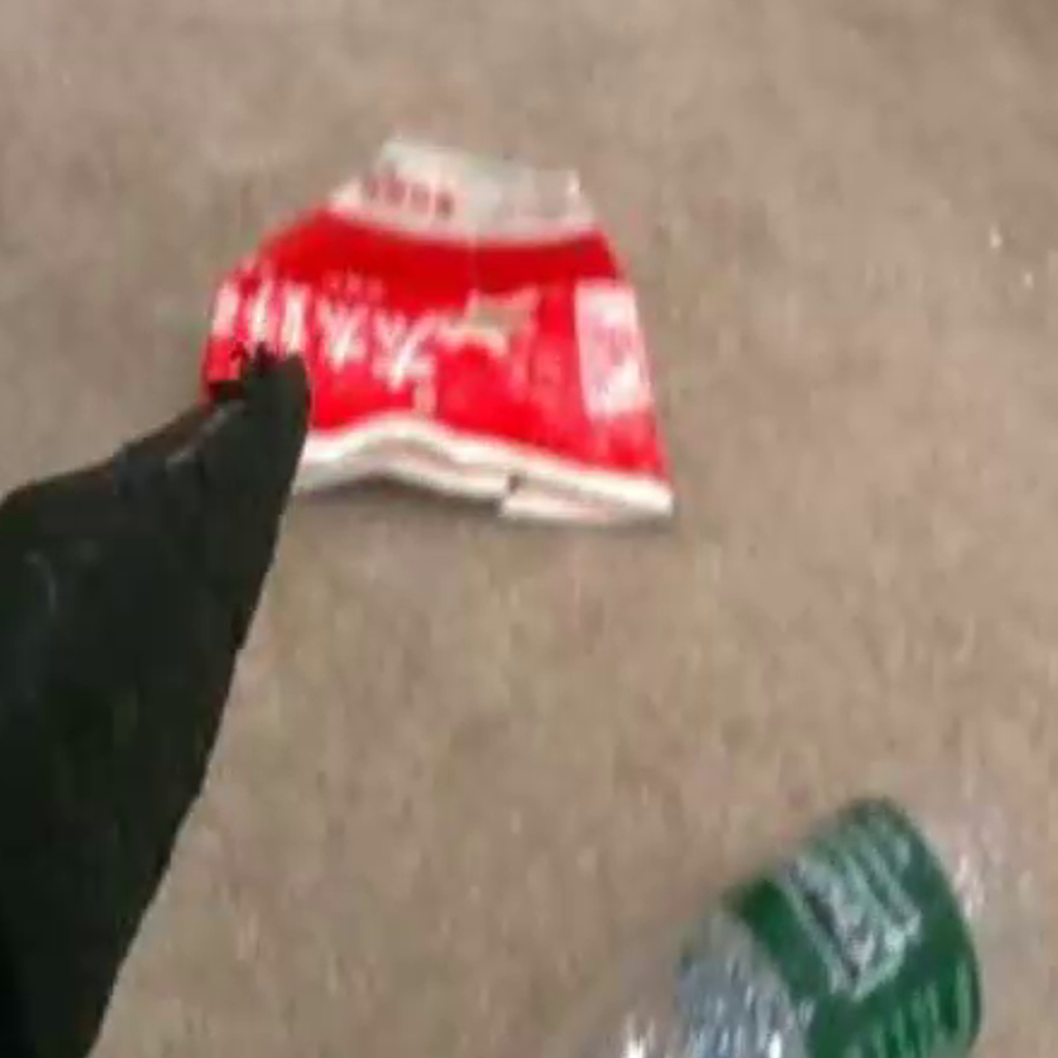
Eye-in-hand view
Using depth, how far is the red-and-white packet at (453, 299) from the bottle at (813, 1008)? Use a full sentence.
The Euclidean distance from the red-and-white packet at (453, 299) to the bottle at (813, 1008) measures 227 mm.
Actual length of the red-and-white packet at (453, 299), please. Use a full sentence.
At full length, the red-and-white packet at (453, 299) measures close to 148 mm.
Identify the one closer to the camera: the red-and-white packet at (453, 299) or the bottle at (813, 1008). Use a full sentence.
When the red-and-white packet at (453, 299) and the bottle at (813, 1008) are compared by distance to the camera, the closer is the bottle.
